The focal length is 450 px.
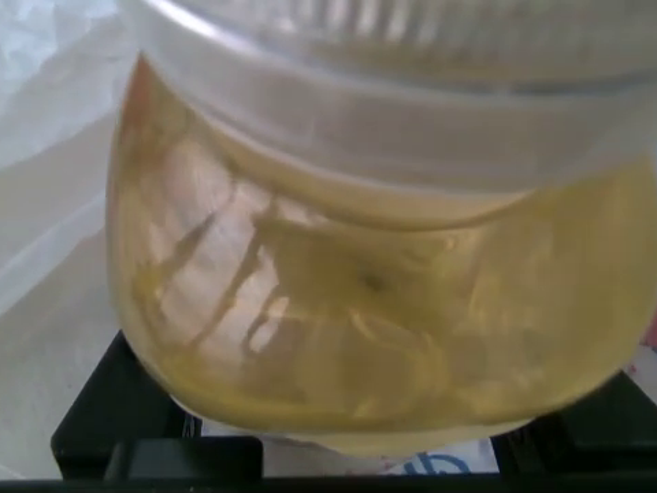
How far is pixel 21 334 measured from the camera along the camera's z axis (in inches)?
6.82

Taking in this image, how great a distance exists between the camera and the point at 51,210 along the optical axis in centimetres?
14.9

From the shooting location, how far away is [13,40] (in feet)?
0.347

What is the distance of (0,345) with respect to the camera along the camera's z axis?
0.169 meters

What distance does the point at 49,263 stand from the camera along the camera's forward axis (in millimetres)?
168

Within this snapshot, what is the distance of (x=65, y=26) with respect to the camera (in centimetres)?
10.9

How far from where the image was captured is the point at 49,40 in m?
0.109

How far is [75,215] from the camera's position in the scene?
0.159m

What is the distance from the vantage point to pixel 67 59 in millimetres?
117
